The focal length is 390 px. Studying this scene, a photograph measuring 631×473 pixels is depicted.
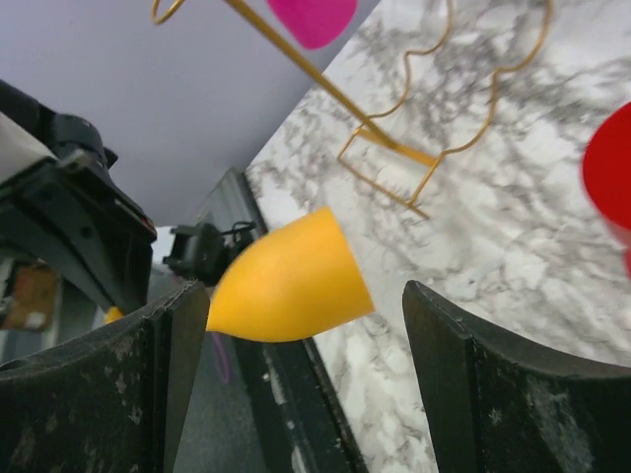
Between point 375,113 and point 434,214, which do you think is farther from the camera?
point 375,113

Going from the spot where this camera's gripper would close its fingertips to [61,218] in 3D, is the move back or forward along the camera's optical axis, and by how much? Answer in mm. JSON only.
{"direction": "forward", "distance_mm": 104}

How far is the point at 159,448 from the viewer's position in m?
0.10

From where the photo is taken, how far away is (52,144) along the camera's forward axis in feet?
1.00

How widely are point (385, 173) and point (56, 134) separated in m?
0.38

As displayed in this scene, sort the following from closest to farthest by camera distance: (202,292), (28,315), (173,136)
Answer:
(202,292) < (173,136) < (28,315)

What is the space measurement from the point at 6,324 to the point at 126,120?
1895 mm

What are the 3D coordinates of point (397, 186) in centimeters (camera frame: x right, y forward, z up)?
(10.6, 51.5, 7.0)

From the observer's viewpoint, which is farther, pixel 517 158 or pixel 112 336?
pixel 517 158

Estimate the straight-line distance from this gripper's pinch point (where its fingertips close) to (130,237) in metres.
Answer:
0.21

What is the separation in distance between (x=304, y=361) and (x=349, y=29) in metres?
0.60

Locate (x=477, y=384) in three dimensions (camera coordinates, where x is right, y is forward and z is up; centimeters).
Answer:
(3.3, 7.9, -3.0)

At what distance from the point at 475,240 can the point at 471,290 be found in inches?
2.13

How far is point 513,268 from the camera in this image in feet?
1.24

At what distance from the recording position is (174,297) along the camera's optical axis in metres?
0.12

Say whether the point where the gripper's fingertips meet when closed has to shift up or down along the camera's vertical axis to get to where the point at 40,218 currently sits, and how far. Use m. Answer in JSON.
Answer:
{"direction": "up", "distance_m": 0.033}

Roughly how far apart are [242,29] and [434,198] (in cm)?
48.2

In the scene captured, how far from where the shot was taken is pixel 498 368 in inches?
2.74

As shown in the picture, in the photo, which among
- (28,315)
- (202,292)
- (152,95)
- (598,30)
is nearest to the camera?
(202,292)

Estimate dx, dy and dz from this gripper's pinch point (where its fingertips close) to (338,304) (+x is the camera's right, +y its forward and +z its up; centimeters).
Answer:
(1.9, 9.8, -2.3)

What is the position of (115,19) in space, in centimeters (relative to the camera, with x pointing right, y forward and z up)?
(-32.7, 61.6, 35.5)

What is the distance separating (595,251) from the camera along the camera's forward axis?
335 millimetres

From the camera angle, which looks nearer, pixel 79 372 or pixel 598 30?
pixel 79 372

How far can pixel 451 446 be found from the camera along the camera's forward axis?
3.76 inches

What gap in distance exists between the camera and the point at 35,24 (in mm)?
582

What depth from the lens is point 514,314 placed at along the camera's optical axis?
1.189 feet

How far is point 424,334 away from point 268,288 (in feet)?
0.47
